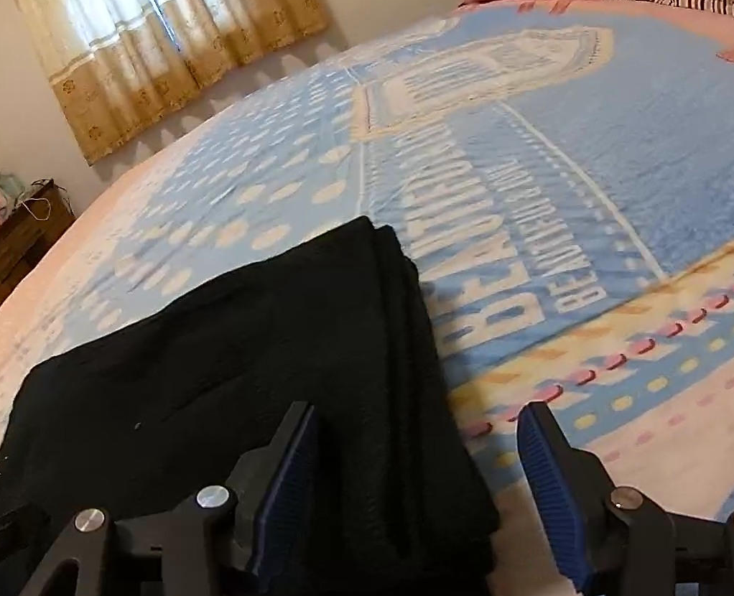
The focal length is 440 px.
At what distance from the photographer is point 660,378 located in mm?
116

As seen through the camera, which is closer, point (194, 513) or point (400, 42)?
point (194, 513)

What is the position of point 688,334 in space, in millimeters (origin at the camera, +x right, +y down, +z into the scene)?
(107, 13, 120)

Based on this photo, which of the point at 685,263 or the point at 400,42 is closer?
the point at 685,263

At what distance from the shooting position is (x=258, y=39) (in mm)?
1850

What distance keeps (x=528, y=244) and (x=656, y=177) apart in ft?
0.262

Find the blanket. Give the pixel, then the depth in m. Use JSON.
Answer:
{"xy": [662, 160], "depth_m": 0.186}

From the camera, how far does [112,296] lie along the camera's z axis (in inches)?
14.87

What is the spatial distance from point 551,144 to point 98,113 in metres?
2.482

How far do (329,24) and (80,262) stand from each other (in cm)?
184.2

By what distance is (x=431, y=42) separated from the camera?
2.351 ft

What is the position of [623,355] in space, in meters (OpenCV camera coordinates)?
(0.084, 0.019, 0.128)

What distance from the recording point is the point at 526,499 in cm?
11.3

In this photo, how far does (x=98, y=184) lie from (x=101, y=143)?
10.89 inches

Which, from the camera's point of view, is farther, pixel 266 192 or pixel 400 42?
pixel 400 42

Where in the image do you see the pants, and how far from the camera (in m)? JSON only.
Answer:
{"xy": [268, 348], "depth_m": 0.154}

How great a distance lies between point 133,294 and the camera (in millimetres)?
352

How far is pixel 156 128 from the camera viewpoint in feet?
6.842

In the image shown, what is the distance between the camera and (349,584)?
92 mm
